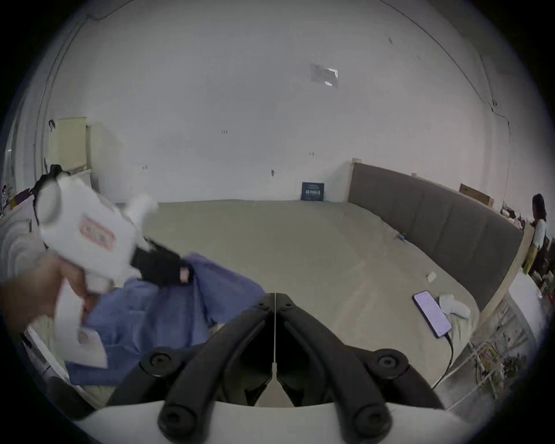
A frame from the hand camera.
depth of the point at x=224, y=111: 34.9 in
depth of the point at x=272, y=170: 43.5 in
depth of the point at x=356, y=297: 14.5 in
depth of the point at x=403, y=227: 24.3 in
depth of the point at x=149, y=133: 32.8 in
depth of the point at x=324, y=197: 49.0 in
